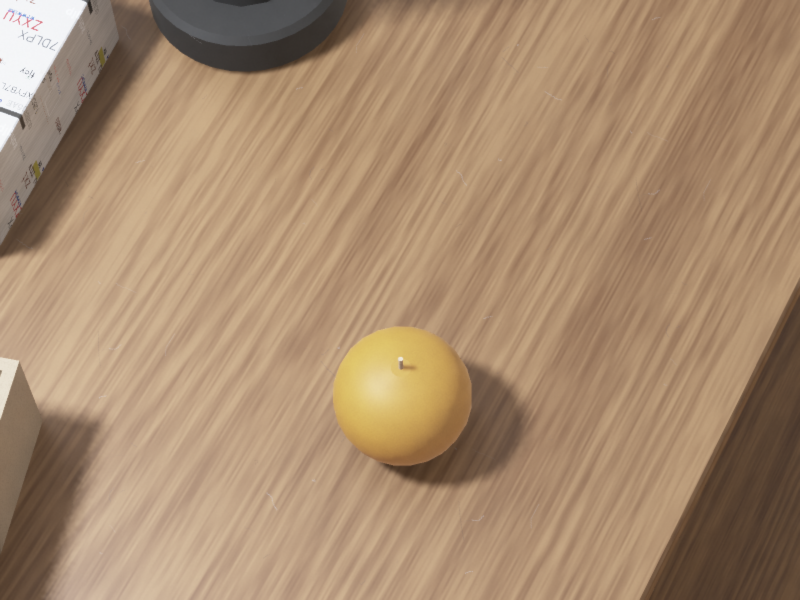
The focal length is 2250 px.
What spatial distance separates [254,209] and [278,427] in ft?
0.459

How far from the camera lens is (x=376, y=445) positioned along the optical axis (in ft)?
3.885

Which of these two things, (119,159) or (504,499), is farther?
(119,159)

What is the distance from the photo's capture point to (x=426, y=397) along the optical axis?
1.174 m

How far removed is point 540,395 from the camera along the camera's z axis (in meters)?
1.244

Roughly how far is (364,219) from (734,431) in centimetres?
92.9

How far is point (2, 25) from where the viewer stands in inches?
50.66

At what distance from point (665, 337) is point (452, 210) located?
5.70 inches

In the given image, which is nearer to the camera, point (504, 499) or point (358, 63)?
point (504, 499)

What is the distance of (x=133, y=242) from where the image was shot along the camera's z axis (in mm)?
1295

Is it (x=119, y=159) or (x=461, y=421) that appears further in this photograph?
(x=119, y=159)

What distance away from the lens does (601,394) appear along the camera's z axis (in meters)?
1.243

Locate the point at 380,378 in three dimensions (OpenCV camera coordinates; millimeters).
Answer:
(-10, 41, 1176)

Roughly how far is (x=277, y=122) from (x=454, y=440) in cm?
24.5

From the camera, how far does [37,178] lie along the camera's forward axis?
1.314m

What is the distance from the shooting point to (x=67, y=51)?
1290 mm

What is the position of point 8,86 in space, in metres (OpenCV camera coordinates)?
(-0.220, -0.120, 1.267)

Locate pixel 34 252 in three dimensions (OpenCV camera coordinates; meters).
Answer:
(-0.210, -0.027, 1.294)

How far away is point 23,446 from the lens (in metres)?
1.215

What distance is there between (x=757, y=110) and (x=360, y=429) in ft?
1.072

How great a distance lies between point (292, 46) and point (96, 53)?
4.58 inches
